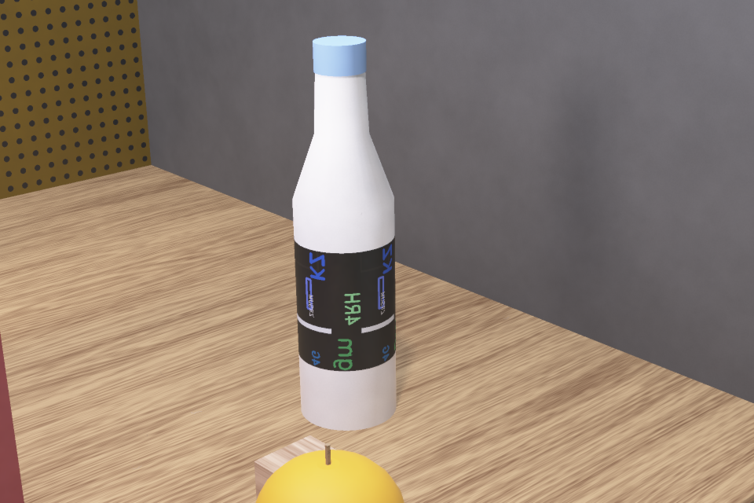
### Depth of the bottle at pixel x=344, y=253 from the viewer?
about 67.0 centimetres

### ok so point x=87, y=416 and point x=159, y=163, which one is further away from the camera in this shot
point x=159, y=163

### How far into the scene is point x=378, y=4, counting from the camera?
about 91.1 centimetres

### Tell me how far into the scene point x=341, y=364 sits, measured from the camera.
about 69.5 centimetres

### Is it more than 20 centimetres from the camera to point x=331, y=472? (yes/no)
yes

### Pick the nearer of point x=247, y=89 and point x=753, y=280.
point x=753, y=280

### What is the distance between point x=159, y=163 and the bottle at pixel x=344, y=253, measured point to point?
about 61.1 centimetres

